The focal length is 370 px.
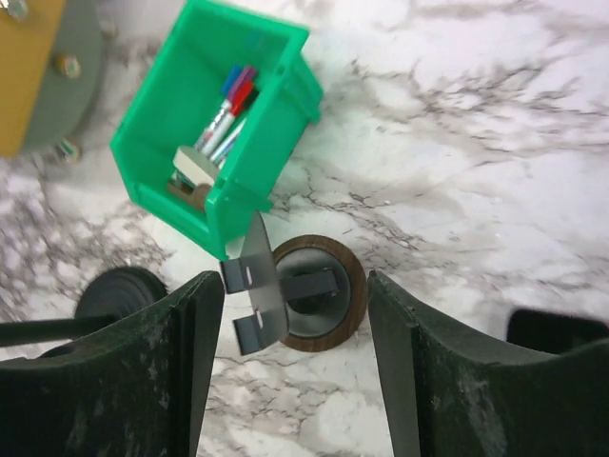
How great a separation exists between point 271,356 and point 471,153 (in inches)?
8.91

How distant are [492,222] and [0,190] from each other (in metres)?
0.553

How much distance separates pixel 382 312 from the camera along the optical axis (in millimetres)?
119

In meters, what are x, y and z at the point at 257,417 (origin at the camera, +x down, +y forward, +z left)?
(0.153, 0.304, 0.041)

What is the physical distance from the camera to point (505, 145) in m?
0.277

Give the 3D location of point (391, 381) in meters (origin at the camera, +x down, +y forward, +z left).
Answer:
(0.043, 0.107, -0.024)

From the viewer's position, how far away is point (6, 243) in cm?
44.1

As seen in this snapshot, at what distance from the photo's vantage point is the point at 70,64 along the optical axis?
363mm

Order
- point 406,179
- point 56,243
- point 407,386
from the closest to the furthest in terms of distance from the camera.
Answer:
1. point 407,386
2. point 406,179
3. point 56,243

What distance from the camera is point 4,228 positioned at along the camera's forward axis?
17.56 inches

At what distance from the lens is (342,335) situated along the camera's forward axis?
0.940 feet

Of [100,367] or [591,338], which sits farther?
[591,338]

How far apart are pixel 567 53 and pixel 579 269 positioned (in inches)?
6.29

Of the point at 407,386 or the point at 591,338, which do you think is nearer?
the point at 407,386

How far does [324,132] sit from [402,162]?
2.88 inches

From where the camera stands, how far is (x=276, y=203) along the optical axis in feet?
1.085

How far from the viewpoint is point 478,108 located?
0.288 m

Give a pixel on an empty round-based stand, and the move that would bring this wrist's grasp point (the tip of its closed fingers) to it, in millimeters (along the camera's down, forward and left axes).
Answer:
(309, 295), offset (26, 114, -7)
